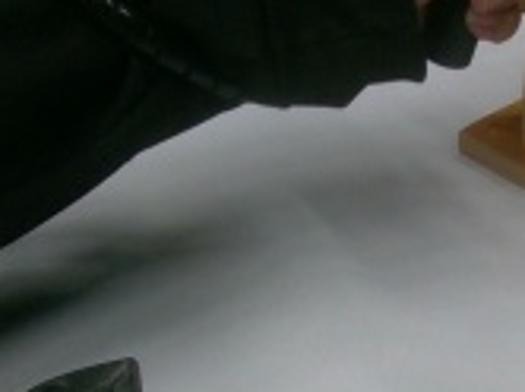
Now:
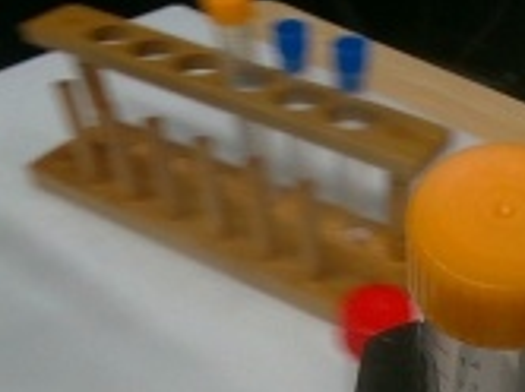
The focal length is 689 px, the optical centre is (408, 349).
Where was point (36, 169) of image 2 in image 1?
[468, 135]
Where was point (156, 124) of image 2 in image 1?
out of view
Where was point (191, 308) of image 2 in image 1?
out of view
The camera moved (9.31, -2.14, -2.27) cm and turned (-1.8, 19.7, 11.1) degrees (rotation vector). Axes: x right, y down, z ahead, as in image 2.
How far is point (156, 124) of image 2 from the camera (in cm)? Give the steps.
In image 1: out of view, so can't triangulate
Depth ~ 32.8 cm
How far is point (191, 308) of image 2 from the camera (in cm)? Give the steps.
In image 1: out of view, so can't triangulate
Depth ~ 34.9 cm
